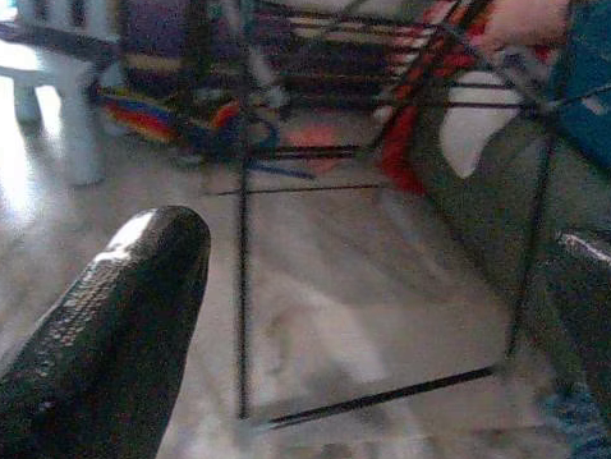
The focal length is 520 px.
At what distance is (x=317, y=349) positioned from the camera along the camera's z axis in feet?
3.247

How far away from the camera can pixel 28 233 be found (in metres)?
1.058

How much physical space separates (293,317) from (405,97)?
1.944ft

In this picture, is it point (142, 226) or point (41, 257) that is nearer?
point (142, 226)

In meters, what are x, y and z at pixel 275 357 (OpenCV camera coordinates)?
(-0.054, 0.231, 0.964)

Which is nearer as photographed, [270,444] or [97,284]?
[97,284]

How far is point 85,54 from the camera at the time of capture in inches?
43.62

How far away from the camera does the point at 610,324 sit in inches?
3.09

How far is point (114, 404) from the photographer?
0.220ft

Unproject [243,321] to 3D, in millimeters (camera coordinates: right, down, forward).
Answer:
(-88, 131, 761)

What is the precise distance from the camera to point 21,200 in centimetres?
111.7

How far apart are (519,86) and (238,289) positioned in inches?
23.11

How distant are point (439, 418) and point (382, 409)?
0.106 m

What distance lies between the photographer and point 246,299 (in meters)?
0.753

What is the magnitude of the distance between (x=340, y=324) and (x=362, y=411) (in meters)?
0.180

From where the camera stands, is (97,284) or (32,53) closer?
(97,284)

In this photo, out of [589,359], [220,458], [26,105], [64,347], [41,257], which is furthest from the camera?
[26,105]

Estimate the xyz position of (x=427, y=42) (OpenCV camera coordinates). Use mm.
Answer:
(265, -407, 1107)

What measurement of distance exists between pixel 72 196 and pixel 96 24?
386 mm

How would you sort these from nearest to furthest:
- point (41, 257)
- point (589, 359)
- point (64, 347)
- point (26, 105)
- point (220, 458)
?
1. point (64, 347)
2. point (589, 359)
3. point (220, 458)
4. point (41, 257)
5. point (26, 105)

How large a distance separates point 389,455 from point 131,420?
0.891 meters

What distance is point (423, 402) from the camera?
37.47 inches

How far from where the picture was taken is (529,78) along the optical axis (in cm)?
98.2
